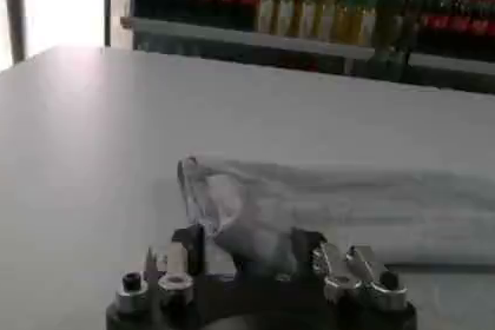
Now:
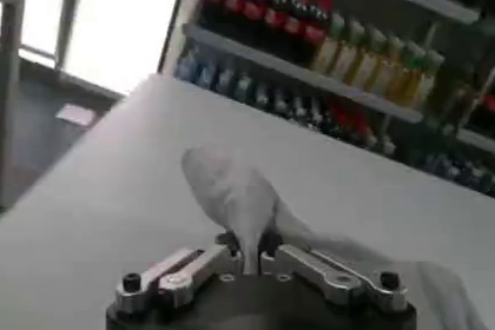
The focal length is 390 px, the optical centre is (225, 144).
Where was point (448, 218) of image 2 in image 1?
[369, 106]
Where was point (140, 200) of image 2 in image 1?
[27, 128]
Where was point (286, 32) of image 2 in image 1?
[221, 0]
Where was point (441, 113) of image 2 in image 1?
[390, 44]
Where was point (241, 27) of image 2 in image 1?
[177, 7]
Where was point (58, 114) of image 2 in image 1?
hidden
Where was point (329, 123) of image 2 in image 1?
hidden
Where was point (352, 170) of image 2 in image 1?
[271, 85]
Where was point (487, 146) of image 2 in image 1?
[443, 64]
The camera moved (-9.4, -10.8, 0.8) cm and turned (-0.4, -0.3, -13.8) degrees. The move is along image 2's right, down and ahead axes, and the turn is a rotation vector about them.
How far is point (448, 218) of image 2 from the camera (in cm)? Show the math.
In image 1: (369, 106)
Lens distortion: small
With the camera's turn undone = (369, 106) rotated by (0.4, 0.3, 13.8) degrees = (377, 139)
Parallax in y = 139 - 218 = -79 px
Pixels from centre = 139 - 144 = -5 px
Depth = (focal length × move down - pixels from centre × move ahead) / parallax = (390 × (-10.8) - (-5) × 0.8) / (-79) = (-4212 - (-4)) / (-79) = -4208 / (-79) = 53.3 cm
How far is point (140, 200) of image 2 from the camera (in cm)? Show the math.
In image 1: (27, 128)
Lens distortion: small
With the camera's turn undone = (27, 128) rotated by (0.4, 0.3, 13.8) degrees = (39, 79)
Parallax in y = 79 - 200 = -121 px
Pixels from centre = 79 - 144 = -65 px
Depth = (focal length × move down - pixels from centre × move ahead) / parallax = (390 × (-10.8) - (-65) × 0.8) / (-121) = (-4212 - (-52)) / (-121) = -4160 / (-121) = 34.4 cm
